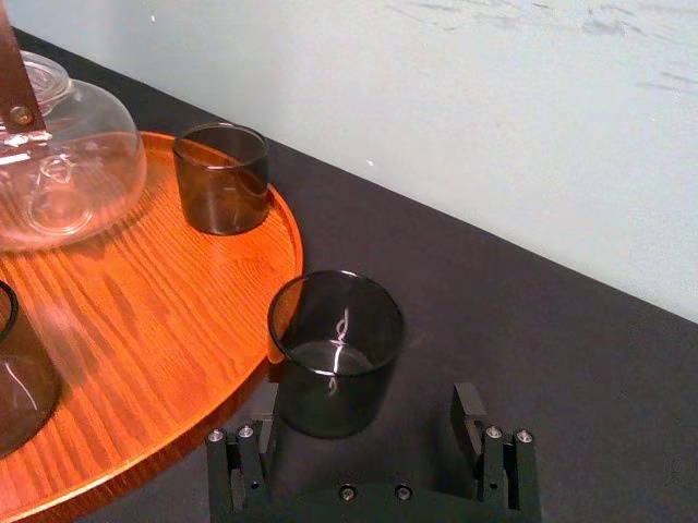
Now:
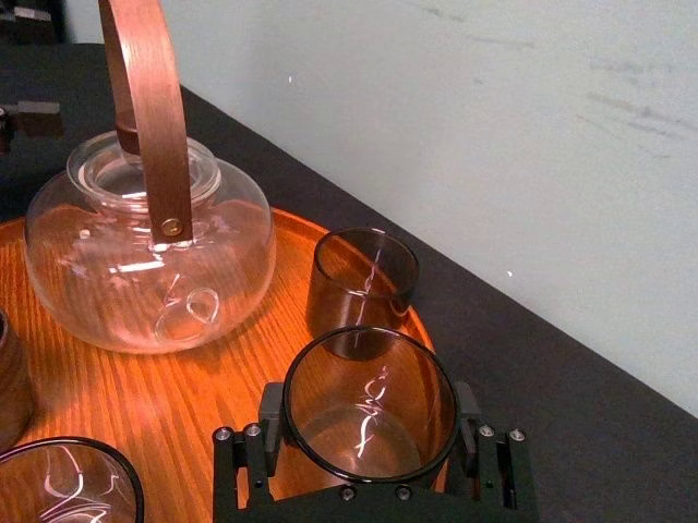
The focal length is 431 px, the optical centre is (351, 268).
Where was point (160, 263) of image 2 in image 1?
[22, 156]
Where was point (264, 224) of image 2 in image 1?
[126, 129]
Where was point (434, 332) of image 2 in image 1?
[303, 213]
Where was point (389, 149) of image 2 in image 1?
[252, 70]
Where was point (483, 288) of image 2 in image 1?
[350, 178]
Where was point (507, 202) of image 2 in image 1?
[354, 96]
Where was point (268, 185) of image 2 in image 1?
[148, 121]
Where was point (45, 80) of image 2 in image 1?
out of view
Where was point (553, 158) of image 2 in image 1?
[378, 48]
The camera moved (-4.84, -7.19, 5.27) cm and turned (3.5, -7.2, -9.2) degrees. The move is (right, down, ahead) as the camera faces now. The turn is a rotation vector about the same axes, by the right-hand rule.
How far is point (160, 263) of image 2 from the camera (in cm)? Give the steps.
Same point in image 1: (22, 156)
Lens distortion: small
Corrected for the turn = (22, 156) rotated by (-3.5, 7.2, 9.2) degrees = (122, 149)
Parallax in y = 149 − 263 = -114 px
Pixels from centre = 149 − 268 = -119 px
Depth = (focal length × move down − pixels from centre × move ahead) ÷ parallax = (431 × (-7.19) − (-119) × 5.27) ÷ (-114) = (-3098.89 − (-627.13)) ÷ (-114) = -2471.76 ÷ (-114) = 21.7 cm
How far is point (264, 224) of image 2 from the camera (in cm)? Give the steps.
Same point in image 1: (126, 129)
Lens distortion: small
Corrected for the turn = (126, 129) rotated by (-3.5, 7.2, 9.2) degrees = (215, 136)
Parallax in y = 136 − 224 = -88 px
Pixels from centre = 136 − 268 = -132 px
Depth = (focal length × move down − pixels from centre × move ahead) ÷ parallax = (431 × (-7.19) − (-132) × 5.27) ÷ (-88) = (-3098.89 − (-695.64)) ÷ (-88) = -2403.25 ÷ (-88) = 27.3 cm
